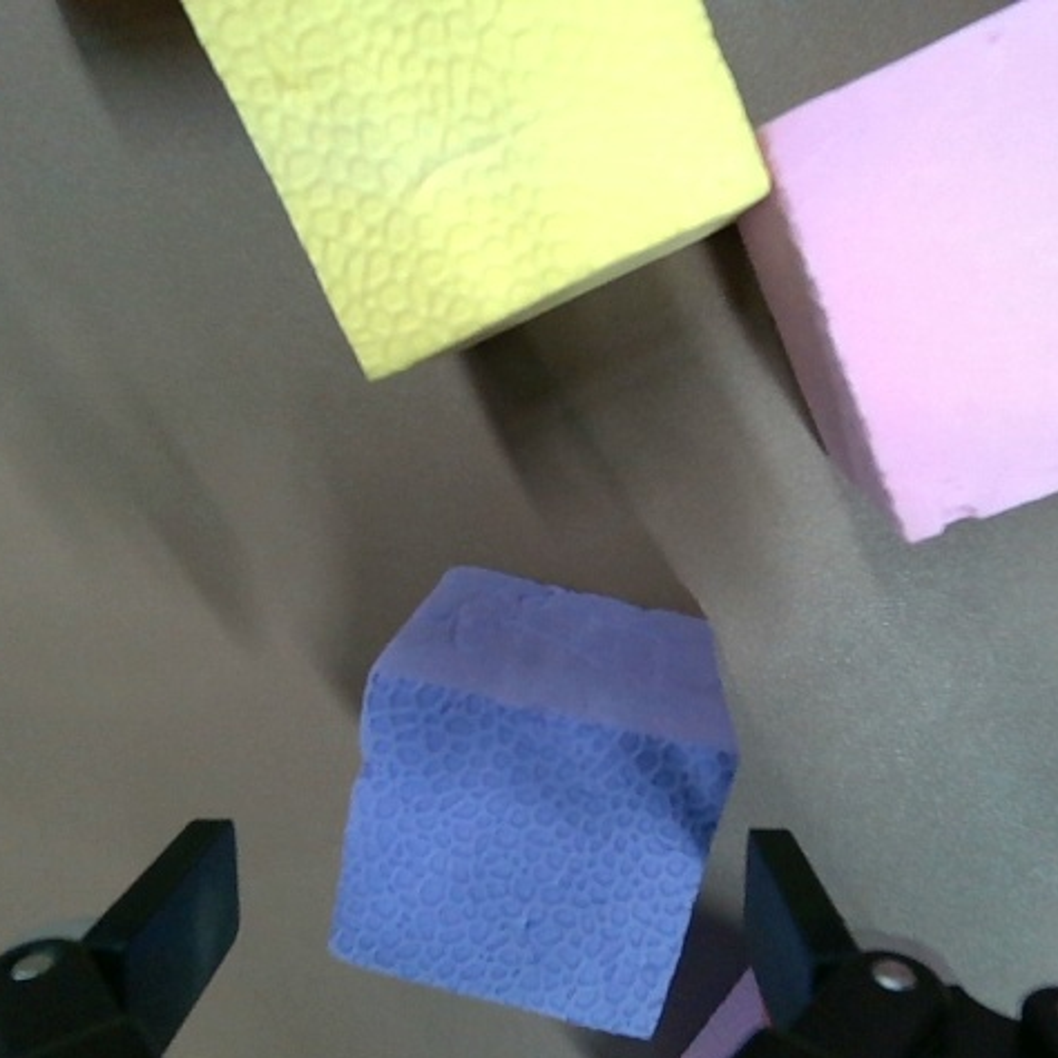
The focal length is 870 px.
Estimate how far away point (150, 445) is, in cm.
19.3
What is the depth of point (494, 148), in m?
0.110
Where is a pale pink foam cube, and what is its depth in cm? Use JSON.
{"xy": [1021, 268], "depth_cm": 11.0}
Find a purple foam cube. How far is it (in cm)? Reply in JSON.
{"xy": [536, 838], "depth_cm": 14.0}
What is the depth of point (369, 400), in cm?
18.5
